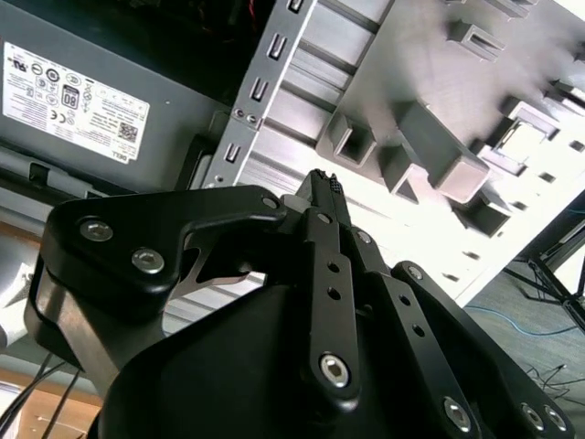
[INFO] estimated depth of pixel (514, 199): 40.4 centimetres
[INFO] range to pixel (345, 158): 33.7 centimetres
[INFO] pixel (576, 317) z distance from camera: 114.2 centimetres
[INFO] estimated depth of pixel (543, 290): 123.9 centimetres
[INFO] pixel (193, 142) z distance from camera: 20.4 centimetres
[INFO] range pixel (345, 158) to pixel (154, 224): 27.1 centimetres
